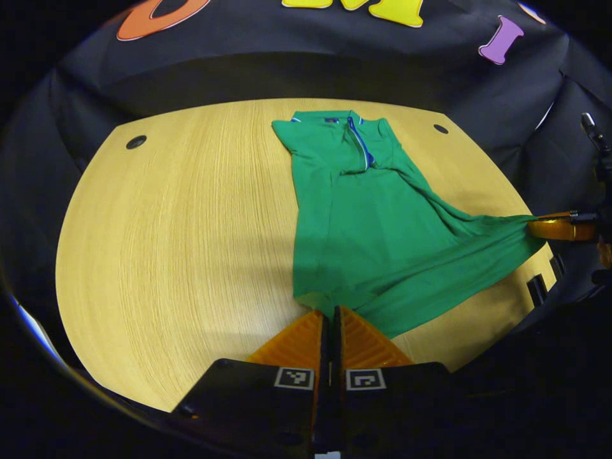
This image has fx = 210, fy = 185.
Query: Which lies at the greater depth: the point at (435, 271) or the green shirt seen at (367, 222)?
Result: The green shirt seen at (367, 222) is deeper.
